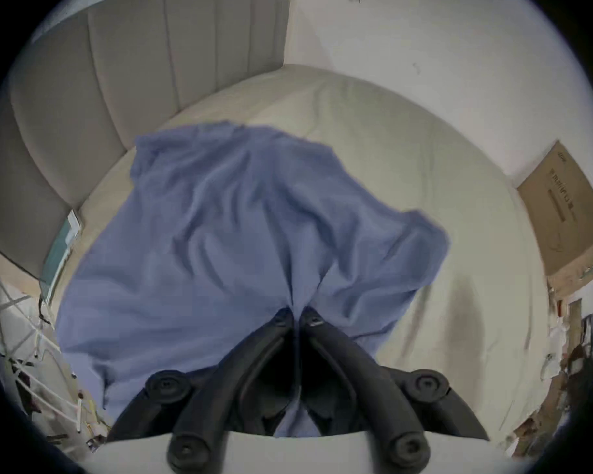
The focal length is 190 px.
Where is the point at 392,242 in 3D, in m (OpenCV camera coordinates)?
(0.117, 0.007, 0.207)

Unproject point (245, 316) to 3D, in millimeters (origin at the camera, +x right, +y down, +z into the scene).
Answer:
(-47, 74, 156)

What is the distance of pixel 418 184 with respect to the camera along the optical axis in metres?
0.275

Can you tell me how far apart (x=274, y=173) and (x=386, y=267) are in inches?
6.94

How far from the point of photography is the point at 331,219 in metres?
0.200

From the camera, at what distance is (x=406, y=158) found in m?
0.309

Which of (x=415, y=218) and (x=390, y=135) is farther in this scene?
(x=390, y=135)

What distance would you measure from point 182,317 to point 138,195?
179 millimetres

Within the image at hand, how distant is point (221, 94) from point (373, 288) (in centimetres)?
55.7

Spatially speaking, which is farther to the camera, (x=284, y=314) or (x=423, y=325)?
(x=423, y=325)

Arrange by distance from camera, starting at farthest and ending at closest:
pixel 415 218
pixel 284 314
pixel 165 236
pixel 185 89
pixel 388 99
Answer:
pixel 388 99
pixel 185 89
pixel 415 218
pixel 165 236
pixel 284 314

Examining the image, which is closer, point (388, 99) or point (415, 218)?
point (415, 218)

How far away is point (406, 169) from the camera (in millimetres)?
288

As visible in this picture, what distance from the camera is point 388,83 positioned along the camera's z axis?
57.6 cm

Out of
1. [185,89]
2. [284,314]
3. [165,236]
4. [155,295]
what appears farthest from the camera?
[185,89]

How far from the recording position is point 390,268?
194mm

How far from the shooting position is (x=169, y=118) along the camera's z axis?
30.7 cm

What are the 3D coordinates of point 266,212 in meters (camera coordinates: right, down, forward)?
(-0.033, -0.028, 0.203)

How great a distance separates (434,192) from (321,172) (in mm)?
223

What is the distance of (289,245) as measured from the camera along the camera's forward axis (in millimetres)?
187

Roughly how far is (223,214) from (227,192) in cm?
3.1

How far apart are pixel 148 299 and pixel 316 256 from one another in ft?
0.595

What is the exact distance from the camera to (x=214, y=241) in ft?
0.586
